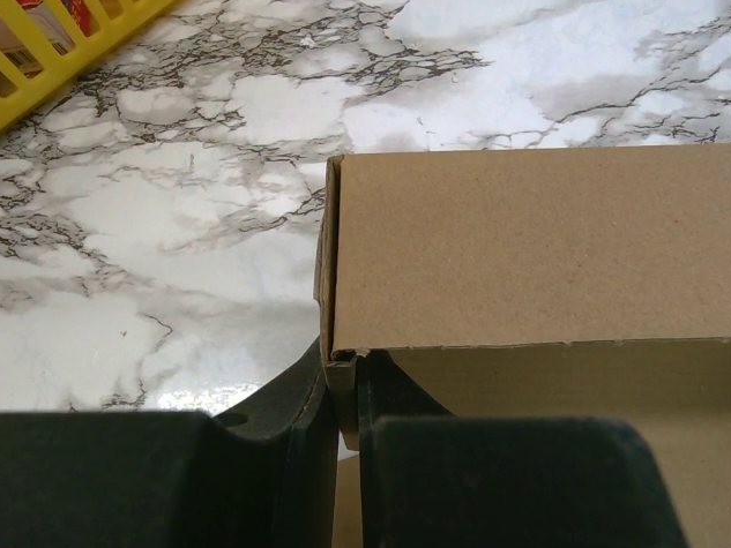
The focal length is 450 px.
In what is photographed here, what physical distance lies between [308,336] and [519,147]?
12.7cm

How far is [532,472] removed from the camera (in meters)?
0.031

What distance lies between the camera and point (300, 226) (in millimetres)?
198

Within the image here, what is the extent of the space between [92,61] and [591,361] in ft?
0.920

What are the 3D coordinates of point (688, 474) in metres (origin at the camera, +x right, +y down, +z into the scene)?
(0.114, 0.071, 0.156)

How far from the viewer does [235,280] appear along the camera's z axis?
0.628ft

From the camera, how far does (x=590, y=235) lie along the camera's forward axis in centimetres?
8.5

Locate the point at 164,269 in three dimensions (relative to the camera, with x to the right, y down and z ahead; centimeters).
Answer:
(-8.7, -0.2, 19.5)

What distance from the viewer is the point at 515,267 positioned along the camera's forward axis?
8.3cm

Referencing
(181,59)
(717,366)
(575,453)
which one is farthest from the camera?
(181,59)

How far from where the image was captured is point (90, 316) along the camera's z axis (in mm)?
190

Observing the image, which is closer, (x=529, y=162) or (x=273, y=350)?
(x=529, y=162)

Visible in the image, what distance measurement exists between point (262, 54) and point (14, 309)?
0.166 meters

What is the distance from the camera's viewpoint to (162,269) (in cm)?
19.5

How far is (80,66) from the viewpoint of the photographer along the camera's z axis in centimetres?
22.3

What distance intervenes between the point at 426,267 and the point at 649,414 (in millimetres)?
133

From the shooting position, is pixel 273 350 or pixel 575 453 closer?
pixel 575 453

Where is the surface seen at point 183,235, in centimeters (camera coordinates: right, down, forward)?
(-8.1, -1.7, 20.0)

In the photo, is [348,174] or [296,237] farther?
[296,237]

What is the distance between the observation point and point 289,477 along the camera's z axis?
62 mm

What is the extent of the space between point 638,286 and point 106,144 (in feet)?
0.763

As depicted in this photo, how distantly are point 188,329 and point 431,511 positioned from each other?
0.174 metres

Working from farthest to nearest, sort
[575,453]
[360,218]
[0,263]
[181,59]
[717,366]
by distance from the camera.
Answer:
[181,59] > [0,263] > [717,366] > [360,218] > [575,453]
